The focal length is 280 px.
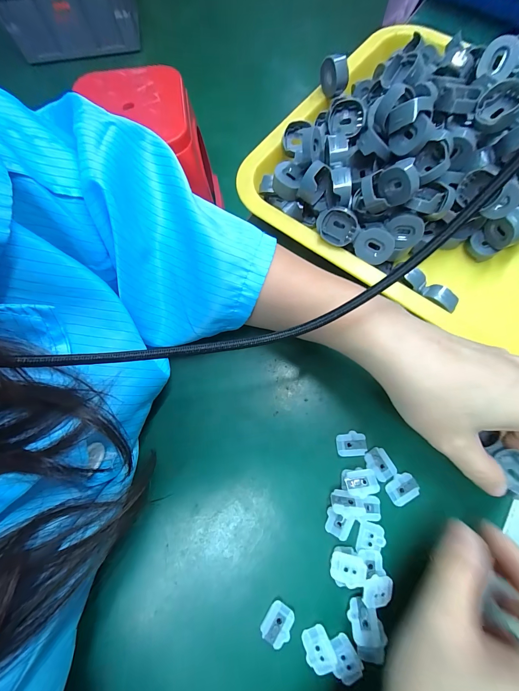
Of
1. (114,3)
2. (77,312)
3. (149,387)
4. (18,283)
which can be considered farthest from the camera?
(114,3)

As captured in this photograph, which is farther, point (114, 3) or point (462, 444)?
point (114, 3)

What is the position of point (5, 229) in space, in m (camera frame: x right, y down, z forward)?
(-0.106, -0.049, 0.115)

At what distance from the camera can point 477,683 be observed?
4.43 inches

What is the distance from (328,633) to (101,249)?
0.923 feet

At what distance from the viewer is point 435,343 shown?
0.503 ft

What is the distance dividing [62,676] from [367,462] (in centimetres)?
21.7

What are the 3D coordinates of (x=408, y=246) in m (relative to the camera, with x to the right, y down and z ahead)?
(0.119, -0.079, 0.220)

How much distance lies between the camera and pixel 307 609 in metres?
0.179

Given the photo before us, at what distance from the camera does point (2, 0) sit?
59.99 inches

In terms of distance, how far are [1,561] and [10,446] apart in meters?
0.052

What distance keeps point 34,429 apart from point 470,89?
1.178ft

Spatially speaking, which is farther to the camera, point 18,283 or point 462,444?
point 462,444

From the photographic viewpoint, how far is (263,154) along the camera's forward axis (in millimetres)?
250

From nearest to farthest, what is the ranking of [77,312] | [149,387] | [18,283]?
[18,283] < [77,312] < [149,387]

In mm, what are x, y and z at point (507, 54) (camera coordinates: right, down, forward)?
(188, -220, 209)

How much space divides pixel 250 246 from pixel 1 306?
0.136 metres

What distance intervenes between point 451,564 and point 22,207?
29.6 cm

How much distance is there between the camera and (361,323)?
0.518ft

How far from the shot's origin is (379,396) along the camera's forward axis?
220mm

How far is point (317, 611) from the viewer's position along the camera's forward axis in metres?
0.179

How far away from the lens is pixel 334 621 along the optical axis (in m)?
0.177

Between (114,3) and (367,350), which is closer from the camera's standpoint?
(367,350)
